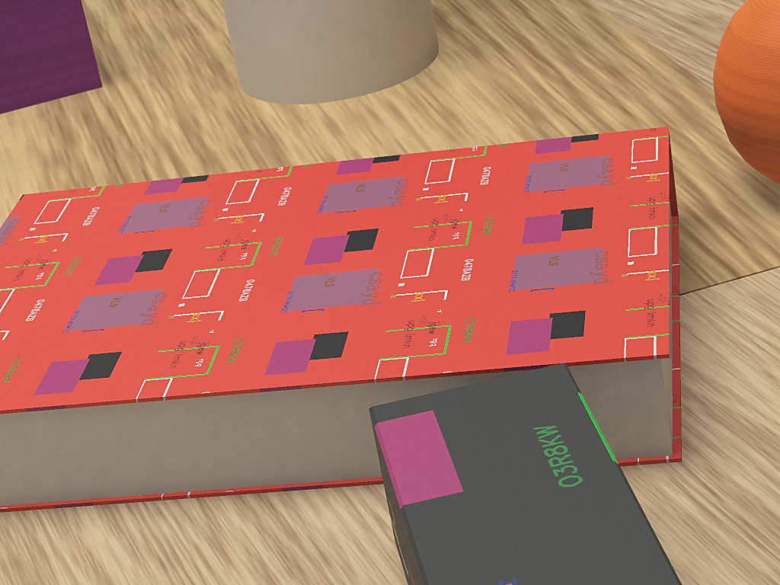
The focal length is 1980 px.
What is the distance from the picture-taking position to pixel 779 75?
0.541m

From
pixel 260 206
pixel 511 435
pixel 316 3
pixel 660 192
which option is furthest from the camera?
pixel 316 3

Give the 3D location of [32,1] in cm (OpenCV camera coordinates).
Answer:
(-13.4, -10.9, 74.4)

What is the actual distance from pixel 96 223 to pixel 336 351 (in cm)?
12.4

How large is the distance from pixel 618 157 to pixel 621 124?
0.097 m

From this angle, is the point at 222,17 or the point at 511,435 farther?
the point at 222,17

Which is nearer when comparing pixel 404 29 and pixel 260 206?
pixel 260 206

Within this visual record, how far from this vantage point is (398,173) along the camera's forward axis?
0.567 meters

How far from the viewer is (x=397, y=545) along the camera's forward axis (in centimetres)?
44.4

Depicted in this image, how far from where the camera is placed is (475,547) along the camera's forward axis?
0.379 meters

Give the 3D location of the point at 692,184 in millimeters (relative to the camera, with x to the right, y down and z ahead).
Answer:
(91, -32, 596)

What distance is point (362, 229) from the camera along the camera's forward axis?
0.537 metres

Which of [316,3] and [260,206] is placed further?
[316,3]

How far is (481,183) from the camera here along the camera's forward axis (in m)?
0.551

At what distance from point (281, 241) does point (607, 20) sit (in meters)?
0.243

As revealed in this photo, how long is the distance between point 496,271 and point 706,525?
95 millimetres

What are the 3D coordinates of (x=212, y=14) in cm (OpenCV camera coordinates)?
(-7.3, -11.5, 82.3)

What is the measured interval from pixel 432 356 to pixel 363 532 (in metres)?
0.044

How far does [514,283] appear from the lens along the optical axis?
0.493 metres

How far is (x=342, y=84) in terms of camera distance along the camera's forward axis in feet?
2.319

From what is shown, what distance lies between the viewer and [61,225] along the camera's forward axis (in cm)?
57.5

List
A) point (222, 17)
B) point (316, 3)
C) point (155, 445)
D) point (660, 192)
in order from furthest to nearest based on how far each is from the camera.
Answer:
point (222, 17)
point (316, 3)
point (660, 192)
point (155, 445)

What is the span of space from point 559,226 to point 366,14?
205 mm
